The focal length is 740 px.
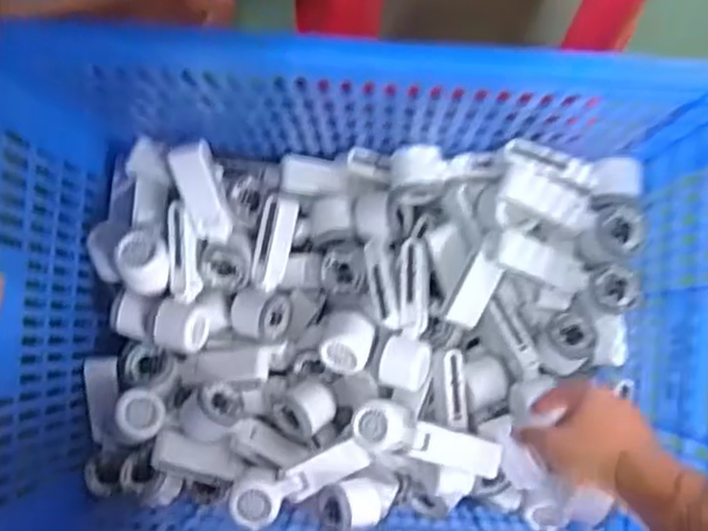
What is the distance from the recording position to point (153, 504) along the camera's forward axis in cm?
86.5

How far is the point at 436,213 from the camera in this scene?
892mm

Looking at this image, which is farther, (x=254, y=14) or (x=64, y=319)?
(x=254, y=14)

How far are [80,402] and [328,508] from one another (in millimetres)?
316

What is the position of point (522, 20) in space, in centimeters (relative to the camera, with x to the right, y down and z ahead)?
(22.1, -31.4, 99.0)

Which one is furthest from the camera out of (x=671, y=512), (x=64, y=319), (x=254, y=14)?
(x=254, y=14)

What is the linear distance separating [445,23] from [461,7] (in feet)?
0.095

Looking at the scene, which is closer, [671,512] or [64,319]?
[671,512]

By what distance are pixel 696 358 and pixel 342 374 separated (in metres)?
0.374

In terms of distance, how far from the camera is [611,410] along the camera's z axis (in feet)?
1.798

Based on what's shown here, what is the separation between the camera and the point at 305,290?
0.894 metres

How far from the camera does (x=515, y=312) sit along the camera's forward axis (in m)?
0.824

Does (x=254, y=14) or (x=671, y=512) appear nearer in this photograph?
(x=671, y=512)

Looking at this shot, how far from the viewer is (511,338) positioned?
0.822m

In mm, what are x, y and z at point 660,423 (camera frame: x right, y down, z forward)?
(294, 152, 683)

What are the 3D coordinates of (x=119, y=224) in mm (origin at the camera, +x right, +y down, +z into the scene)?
(-271, -44, 880)

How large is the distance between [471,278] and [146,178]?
0.383 m

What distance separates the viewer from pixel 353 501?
2.567 ft

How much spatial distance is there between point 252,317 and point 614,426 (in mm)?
455

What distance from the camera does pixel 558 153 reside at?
0.780 meters

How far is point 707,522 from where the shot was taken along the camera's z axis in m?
0.426

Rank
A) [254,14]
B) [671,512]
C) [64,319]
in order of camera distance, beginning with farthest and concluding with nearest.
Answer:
[254,14]
[64,319]
[671,512]

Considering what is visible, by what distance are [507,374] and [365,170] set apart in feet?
0.929
